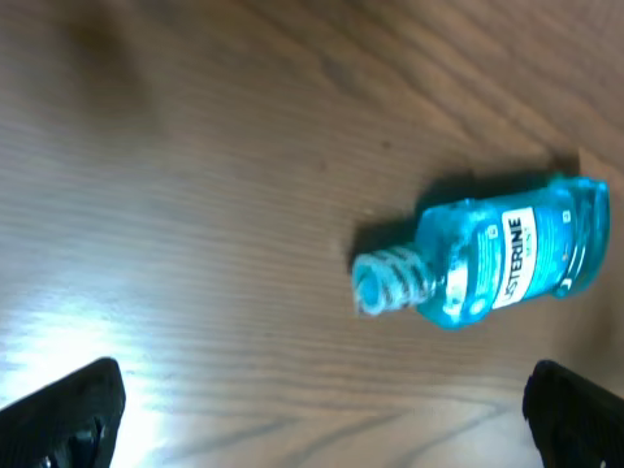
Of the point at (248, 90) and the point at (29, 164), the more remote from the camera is the point at (248, 90).
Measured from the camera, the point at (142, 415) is 20.4 cm away.
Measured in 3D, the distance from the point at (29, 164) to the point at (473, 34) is 21.6 cm.
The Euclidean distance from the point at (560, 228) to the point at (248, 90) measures 19.1 cm.
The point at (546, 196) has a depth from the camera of 24.5 cm.
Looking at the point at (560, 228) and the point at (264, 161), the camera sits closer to the point at (264, 161).
